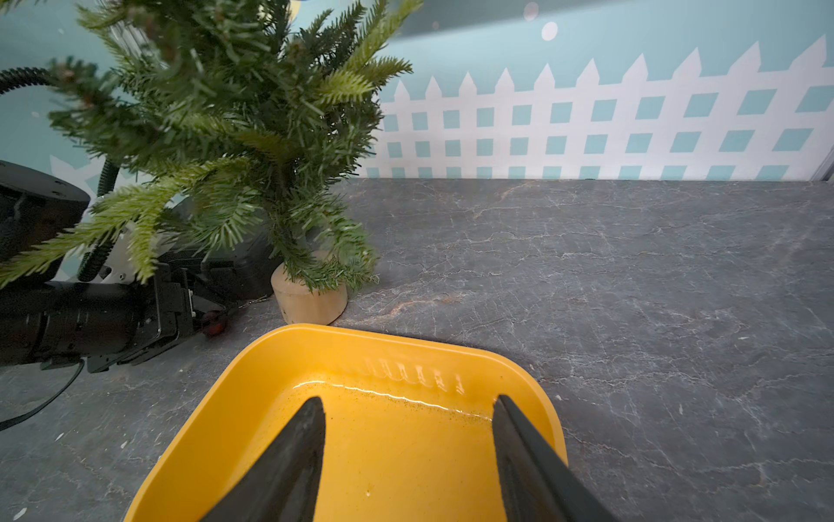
### How long is a straight line from the fingertips to the yellow tub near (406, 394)?
0.178 m

